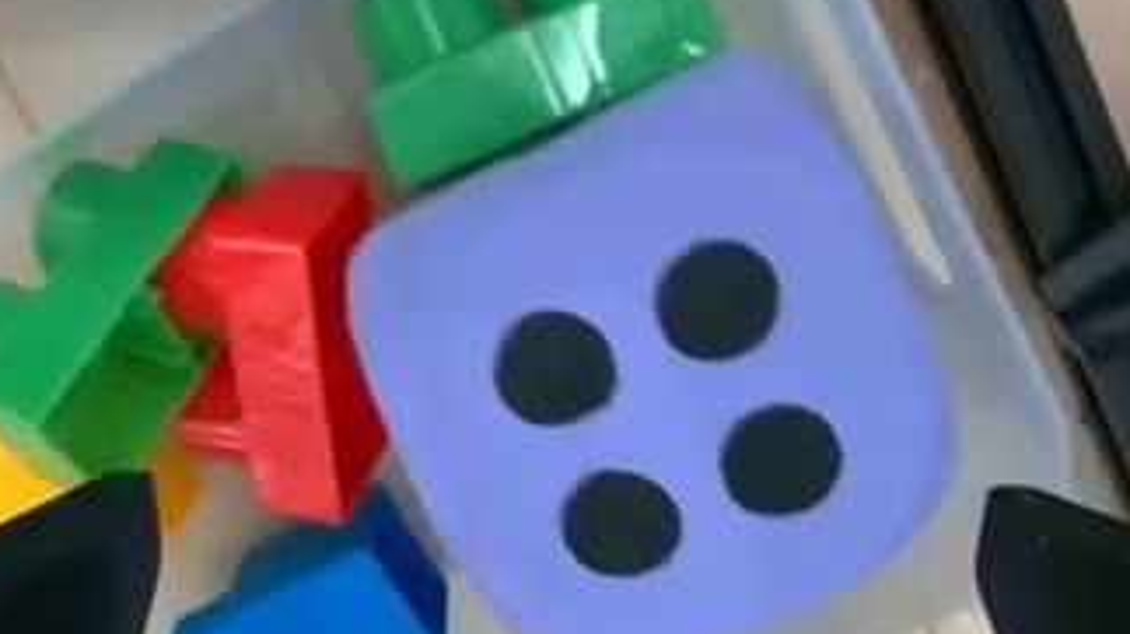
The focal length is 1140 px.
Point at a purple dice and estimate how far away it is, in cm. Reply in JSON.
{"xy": [641, 324], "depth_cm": 16.2}
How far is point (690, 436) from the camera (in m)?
0.16
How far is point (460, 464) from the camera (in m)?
0.17
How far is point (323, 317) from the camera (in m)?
0.20
